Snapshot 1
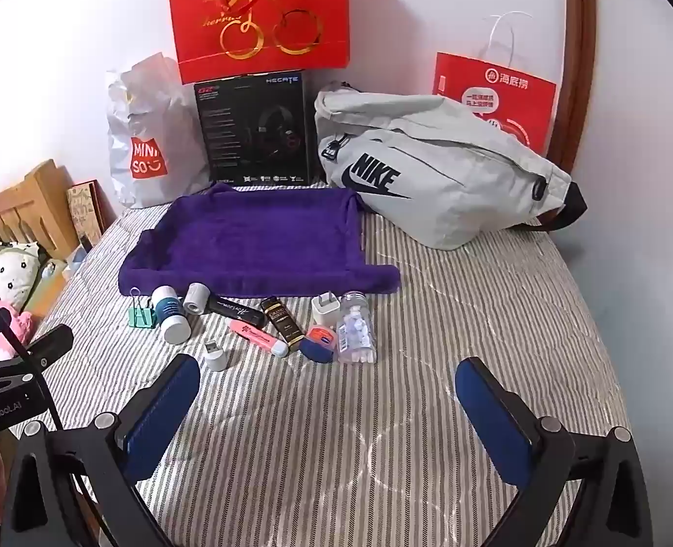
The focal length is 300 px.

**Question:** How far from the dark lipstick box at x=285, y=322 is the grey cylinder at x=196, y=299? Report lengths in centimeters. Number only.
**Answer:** 11.6

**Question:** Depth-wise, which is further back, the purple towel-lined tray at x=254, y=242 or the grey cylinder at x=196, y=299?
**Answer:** purple towel-lined tray

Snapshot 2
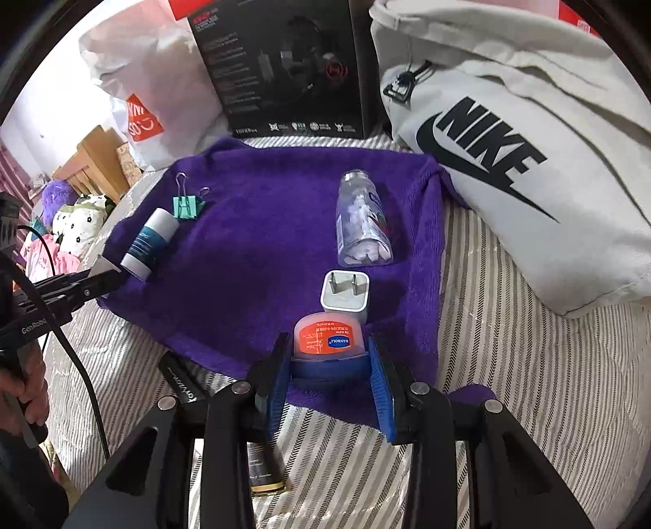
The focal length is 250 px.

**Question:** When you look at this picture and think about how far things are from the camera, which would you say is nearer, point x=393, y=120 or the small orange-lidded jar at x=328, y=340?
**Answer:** small orange-lidded jar at x=328, y=340

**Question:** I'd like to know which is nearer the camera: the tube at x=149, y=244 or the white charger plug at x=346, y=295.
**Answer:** white charger plug

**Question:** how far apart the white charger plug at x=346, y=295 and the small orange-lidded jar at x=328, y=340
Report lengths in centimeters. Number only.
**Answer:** 4.5

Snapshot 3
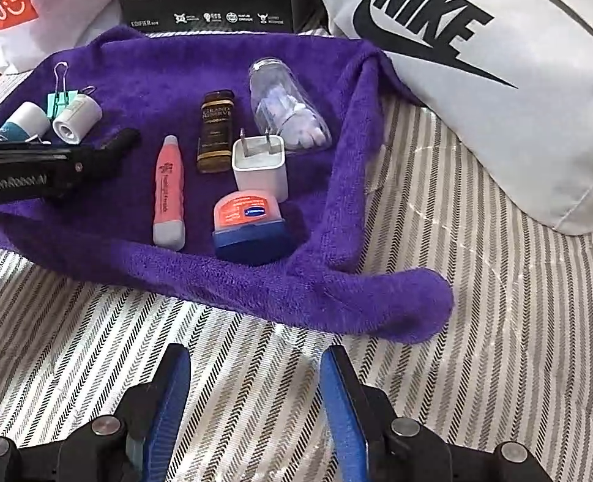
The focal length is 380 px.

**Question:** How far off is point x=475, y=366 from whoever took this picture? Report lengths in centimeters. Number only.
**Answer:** 15.5

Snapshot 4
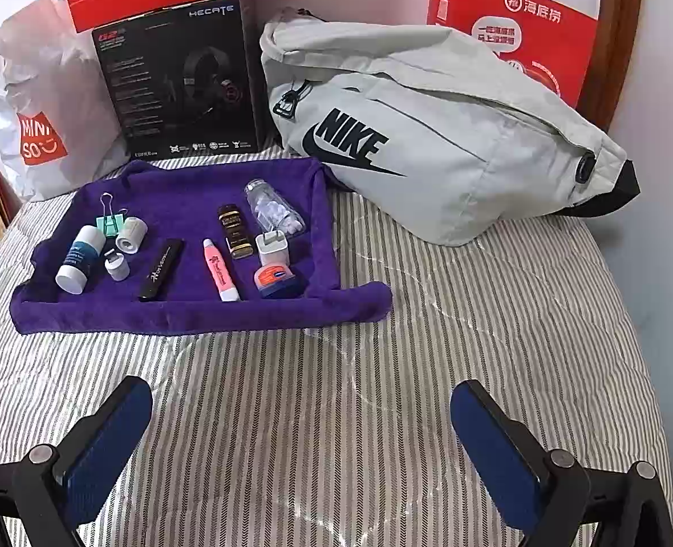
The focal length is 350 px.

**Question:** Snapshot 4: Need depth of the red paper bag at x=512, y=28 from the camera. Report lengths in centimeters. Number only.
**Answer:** 31.6

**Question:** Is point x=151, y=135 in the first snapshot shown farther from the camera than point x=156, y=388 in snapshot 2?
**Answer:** yes

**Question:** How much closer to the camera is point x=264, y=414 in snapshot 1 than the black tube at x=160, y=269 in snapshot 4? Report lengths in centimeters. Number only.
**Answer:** 5.5

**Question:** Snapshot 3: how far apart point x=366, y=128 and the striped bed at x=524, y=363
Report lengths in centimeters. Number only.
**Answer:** 14.6

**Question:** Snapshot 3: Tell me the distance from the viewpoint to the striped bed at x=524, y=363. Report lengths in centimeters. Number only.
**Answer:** 15.4

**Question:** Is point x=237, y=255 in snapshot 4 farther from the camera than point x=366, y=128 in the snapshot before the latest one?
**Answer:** yes

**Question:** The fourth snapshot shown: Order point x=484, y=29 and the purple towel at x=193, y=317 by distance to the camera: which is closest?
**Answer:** purple towel at x=193, y=317

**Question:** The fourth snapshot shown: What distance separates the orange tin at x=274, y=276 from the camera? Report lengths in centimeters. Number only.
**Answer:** 30.6

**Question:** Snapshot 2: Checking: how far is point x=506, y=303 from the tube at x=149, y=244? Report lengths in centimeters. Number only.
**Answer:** 32.9

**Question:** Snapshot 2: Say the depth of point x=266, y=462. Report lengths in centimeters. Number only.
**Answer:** 12.1

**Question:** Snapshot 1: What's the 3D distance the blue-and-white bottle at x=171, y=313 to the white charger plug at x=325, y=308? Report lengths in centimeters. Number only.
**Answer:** 18.2

